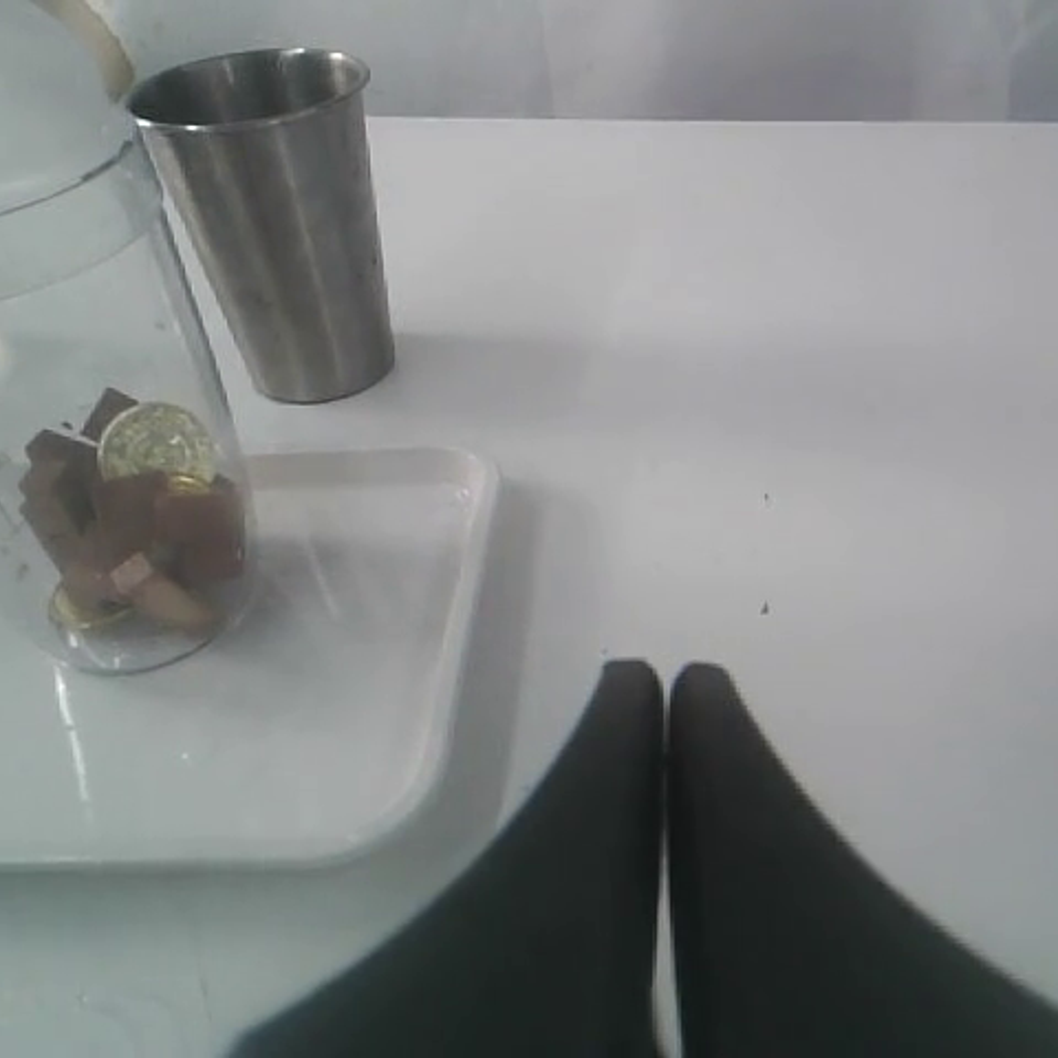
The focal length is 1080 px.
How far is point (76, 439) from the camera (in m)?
0.29
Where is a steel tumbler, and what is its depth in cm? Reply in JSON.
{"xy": [278, 219], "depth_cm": 41.5}
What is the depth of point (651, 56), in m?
0.75
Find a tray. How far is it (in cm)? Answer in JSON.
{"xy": [366, 726], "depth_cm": 32.4}
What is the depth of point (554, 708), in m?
0.33
